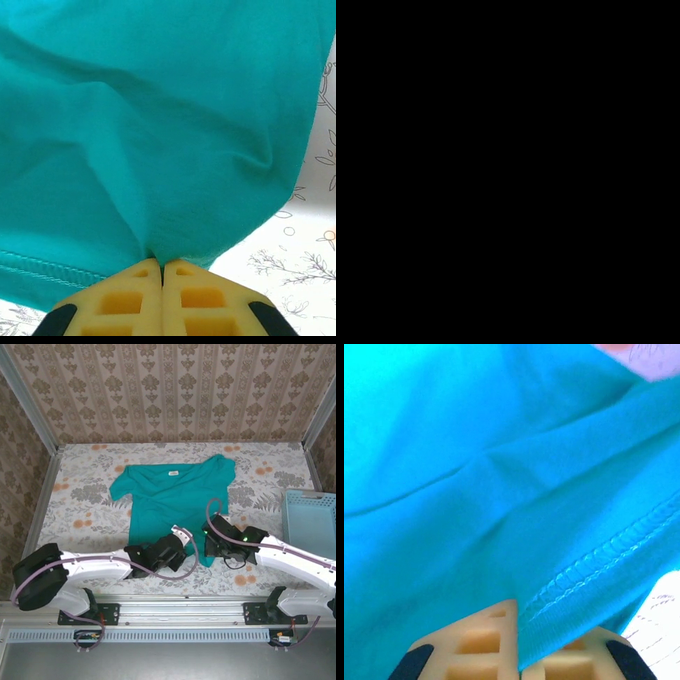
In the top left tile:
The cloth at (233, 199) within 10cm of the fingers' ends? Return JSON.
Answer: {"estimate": true}
